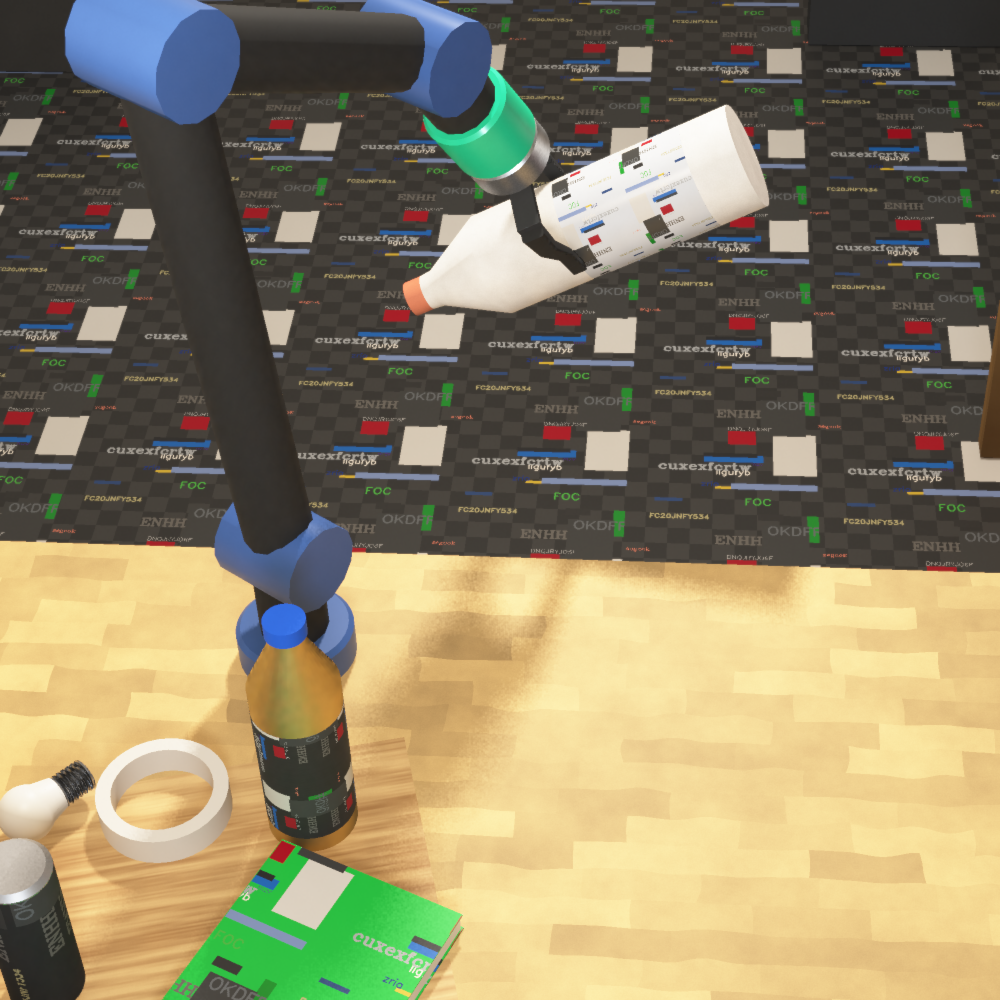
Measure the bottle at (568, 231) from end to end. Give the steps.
True span ≈ 31.6 cm
Endpoints: (407, 300), (754, 152)
Span in the image = √((754 - 407)² + (300 - 152)²) = 377 px
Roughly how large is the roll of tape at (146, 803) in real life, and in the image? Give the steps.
True span ≈ 9.7 cm
Endpoints: (98, 813), (229, 787)
Span in the image = √((229 - 98)² + (813 - 787)²) = 134 px
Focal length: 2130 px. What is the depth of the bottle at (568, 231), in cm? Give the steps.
Distance = focal length · true span / span in the image = 2130 · 31.6 / 377 = 178.5 cm
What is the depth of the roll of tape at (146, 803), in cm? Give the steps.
Distance = focal length · true span / span in the image = 2130 · 9.7 / 134 = 154.2 cm
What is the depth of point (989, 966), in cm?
145.9
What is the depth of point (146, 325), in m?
3.10
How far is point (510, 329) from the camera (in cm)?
306.3
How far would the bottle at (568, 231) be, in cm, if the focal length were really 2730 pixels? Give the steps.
Distance = focal length · true span / span in the image = 2730 · 31.6 / 377 = 228.8 cm
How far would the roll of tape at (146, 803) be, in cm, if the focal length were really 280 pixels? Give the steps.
Distance = focal length · true span / span in the image = 280 · 9.7 / 134 = 20.3 cm
